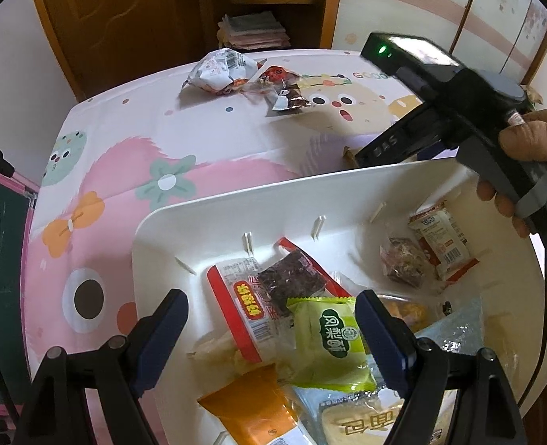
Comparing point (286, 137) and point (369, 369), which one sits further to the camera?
point (286, 137)

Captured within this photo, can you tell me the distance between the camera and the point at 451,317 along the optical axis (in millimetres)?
126

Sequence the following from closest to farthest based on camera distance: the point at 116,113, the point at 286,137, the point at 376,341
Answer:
the point at 376,341 → the point at 286,137 → the point at 116,113

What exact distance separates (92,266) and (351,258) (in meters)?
0.260

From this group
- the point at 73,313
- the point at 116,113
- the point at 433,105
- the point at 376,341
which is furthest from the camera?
the point at 116,113

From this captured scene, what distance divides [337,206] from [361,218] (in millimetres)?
42

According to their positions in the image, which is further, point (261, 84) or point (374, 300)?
point (261, 84)

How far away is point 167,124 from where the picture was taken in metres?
0.292

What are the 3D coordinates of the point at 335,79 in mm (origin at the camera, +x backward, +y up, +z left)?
(-357, 245, -106)

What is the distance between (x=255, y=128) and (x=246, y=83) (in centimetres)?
10.3

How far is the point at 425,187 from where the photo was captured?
19.5cm

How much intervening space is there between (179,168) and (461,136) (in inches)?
10.49

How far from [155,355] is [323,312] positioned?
0.325 feet

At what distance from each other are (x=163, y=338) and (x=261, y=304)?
90mm

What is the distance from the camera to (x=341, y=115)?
1.009 ft

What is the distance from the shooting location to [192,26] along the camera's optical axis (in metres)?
0.972

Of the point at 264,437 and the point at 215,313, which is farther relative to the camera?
the point at 215,313

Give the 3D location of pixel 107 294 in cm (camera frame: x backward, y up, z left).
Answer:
(-18.9, -6.8, 16.1)

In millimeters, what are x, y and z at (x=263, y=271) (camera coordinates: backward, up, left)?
(-180, -36, 8)

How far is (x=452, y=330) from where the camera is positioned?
0.120m

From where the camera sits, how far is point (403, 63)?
0.113 metres

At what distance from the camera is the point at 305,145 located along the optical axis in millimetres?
276

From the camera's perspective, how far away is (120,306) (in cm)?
18.5
